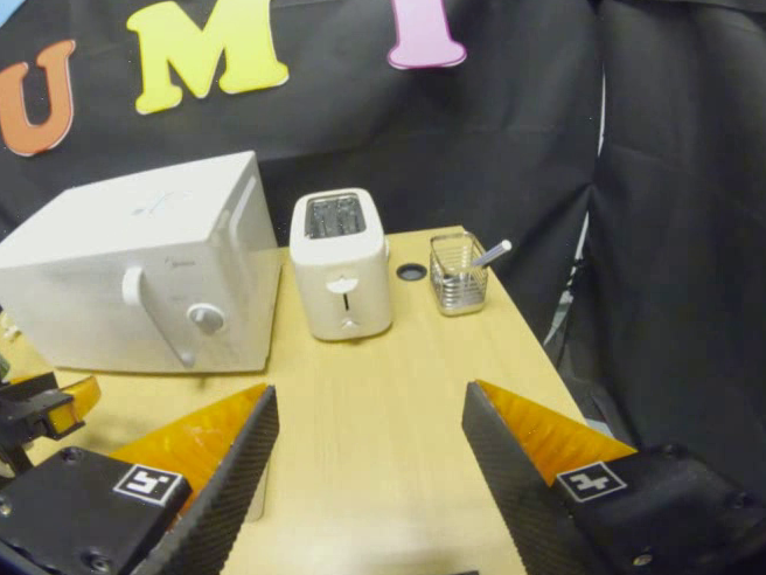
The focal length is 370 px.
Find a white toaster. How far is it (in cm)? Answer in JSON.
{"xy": [338, 241], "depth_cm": 48.2}
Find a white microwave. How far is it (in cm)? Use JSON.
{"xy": [131, 276], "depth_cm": 35.0}
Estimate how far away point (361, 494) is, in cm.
30.9
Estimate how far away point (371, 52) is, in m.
0.68
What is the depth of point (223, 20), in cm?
63.0
